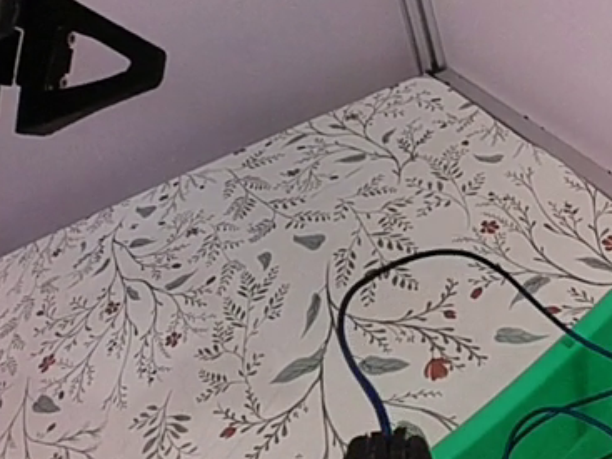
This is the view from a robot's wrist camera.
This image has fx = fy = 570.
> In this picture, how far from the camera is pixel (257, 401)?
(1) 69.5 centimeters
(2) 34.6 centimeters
2
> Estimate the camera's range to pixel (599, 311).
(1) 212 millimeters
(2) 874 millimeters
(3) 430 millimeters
1
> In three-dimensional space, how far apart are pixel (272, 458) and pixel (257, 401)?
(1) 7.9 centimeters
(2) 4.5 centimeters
2
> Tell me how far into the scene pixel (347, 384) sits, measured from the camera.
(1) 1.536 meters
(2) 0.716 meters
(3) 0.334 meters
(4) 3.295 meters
3
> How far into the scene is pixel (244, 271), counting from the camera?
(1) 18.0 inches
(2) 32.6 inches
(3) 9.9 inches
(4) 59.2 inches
1
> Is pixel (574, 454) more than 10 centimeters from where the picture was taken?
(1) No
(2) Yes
2
